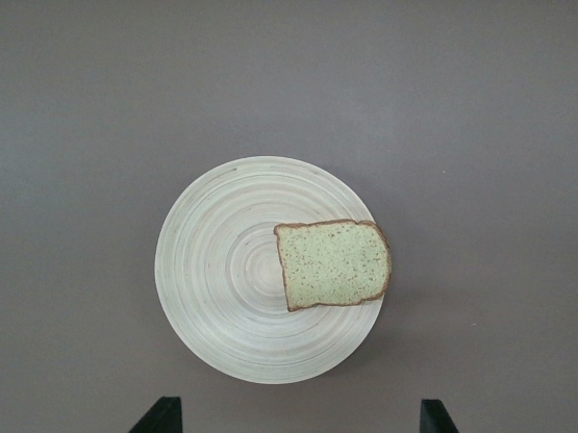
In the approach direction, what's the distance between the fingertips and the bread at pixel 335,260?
approx. 0.347 m

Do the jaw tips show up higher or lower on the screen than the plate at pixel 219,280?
lower

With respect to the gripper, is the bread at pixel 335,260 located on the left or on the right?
right

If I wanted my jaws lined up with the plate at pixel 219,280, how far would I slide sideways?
left by 0.139 m

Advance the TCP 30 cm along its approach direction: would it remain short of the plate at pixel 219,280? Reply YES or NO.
YES

